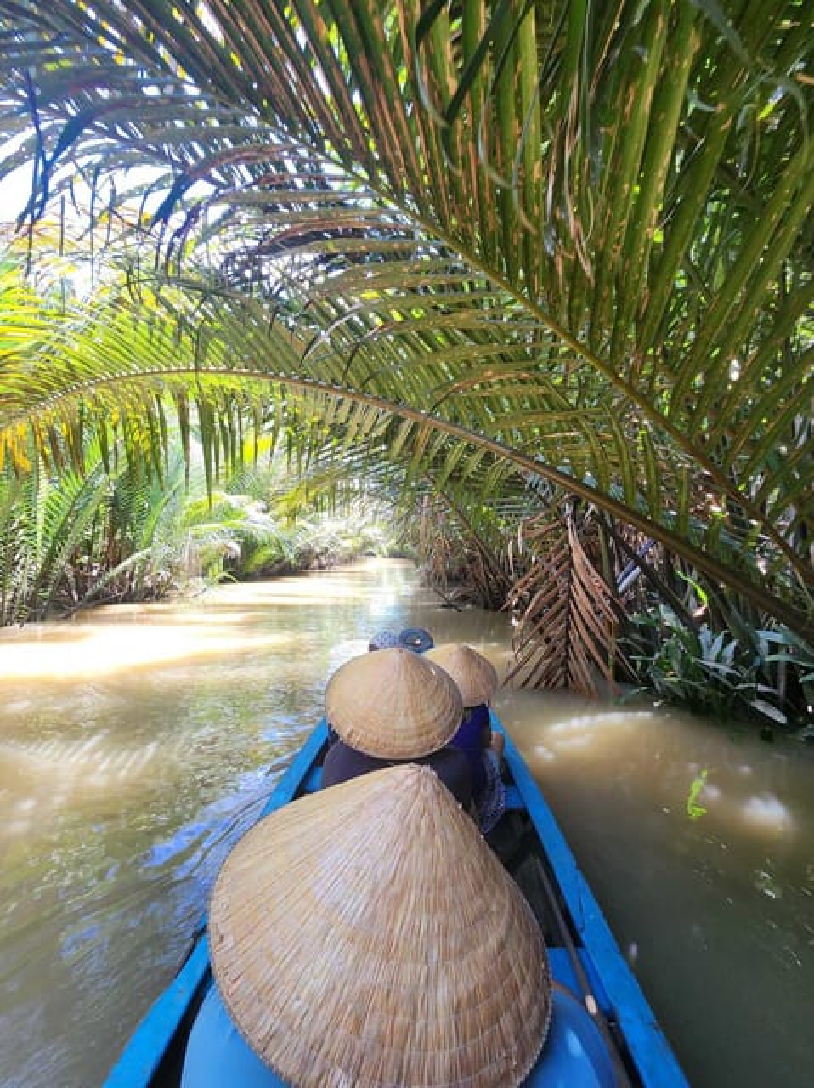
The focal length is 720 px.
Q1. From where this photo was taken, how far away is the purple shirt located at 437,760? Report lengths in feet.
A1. About 6.4 feet

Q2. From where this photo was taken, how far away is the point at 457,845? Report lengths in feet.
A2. About 3.5 feet

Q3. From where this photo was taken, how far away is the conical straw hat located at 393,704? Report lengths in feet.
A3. About 6.4 feet

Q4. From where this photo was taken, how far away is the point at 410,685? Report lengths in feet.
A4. About 6.6 feet

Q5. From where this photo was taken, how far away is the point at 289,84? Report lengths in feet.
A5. About 4.2 feet

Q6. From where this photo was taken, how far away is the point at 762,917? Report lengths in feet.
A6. About 7.6 feet

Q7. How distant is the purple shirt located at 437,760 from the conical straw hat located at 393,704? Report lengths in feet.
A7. About 0.6 feet

